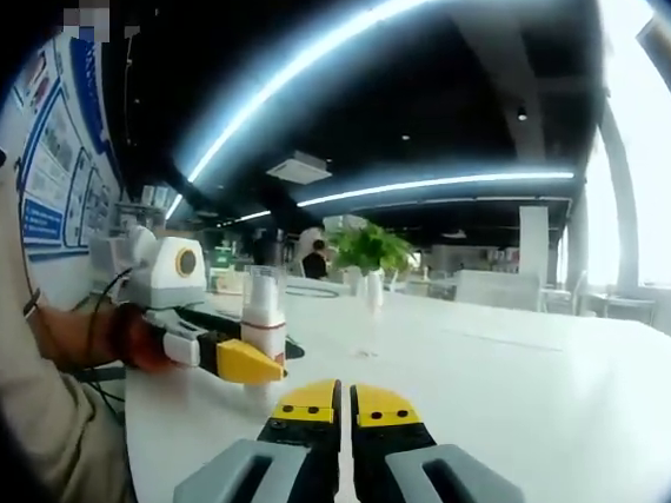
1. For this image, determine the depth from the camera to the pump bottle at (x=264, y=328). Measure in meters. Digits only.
0.17
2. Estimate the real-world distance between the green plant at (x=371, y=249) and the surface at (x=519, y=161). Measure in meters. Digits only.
3.42
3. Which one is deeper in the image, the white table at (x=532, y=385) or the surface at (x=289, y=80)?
surface at (x=289, y=80)
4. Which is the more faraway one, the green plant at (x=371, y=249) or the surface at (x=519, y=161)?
surface at (x=519, y=161)
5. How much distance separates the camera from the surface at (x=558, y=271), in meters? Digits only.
3.75
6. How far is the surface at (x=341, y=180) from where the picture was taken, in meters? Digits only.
4.54
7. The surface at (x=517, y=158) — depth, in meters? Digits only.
2.74
